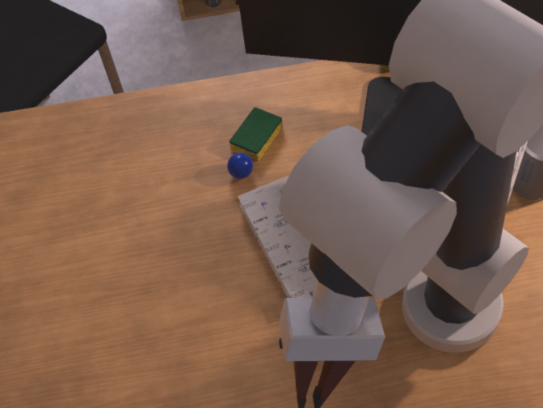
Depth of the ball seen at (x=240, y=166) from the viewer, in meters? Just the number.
1.250
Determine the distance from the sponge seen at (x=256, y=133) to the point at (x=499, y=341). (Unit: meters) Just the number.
0.515
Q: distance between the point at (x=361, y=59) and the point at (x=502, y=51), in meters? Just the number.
0.642
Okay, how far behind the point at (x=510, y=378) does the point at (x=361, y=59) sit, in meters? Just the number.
0.171
